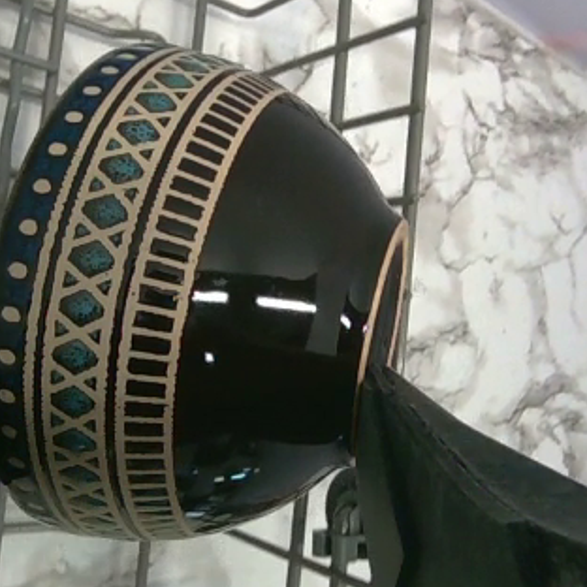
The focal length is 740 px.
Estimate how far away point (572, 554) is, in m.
0.063
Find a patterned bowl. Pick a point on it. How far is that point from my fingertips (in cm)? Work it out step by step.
Where the fingertips would meet: at (191, 382), depth ≈ 14.9 cm
Patterned bowl: at (196, 288), depth ≈ 11.6 cm
Ahead = object depth − fingertip depth = 11.6 − 14.9 = -3.3 cm
Right of the fingertips ≈ 0.2 cm
Down from the fingertips ≈ -1.9 cm
Distance = √(ahead² + right² + down²) = √((-3.3)² + 0.2² + (-1.9)²) = 3.8 cm
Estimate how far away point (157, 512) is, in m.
0.131
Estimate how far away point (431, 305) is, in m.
0.403
